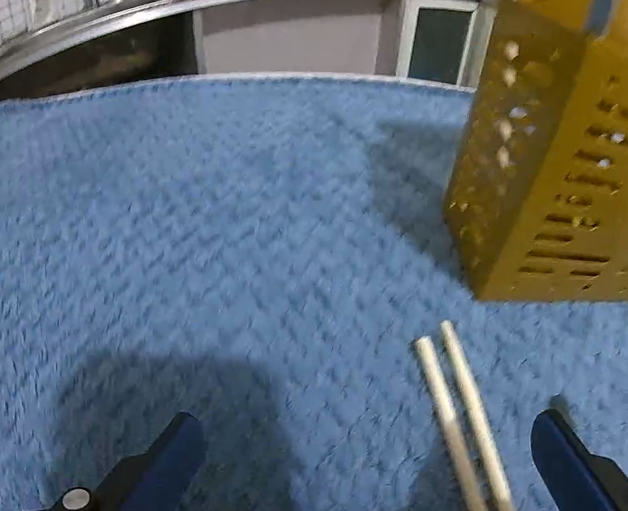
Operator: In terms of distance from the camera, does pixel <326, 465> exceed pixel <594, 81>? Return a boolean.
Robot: True
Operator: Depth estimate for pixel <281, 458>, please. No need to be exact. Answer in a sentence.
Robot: From the look of it, pixel <281, 458> is 130 millimetres from the camera.
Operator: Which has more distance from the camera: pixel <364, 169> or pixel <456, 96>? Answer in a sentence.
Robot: Between pixel <456, 96> and pixel <364, 169>, the one lying at greater depth is pixel <456, 96>.
